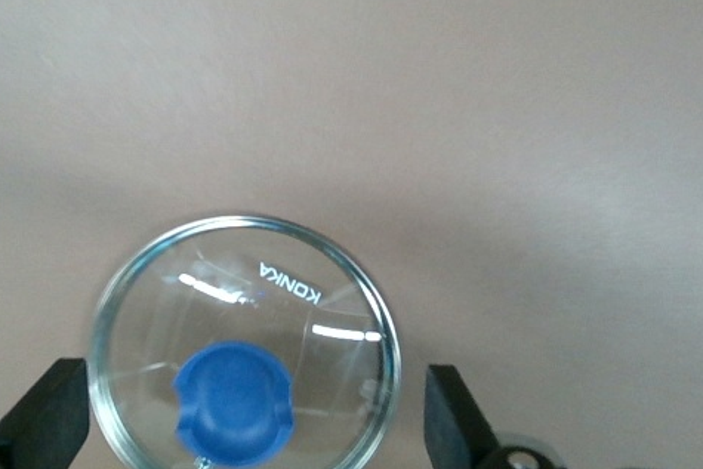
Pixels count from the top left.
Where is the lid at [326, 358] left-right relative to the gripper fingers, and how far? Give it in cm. Right by 2.9 centimeters
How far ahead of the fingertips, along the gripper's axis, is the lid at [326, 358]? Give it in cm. 15.6 centimeters
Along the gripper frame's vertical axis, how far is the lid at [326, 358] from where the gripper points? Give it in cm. Down by 5.3 centimeters
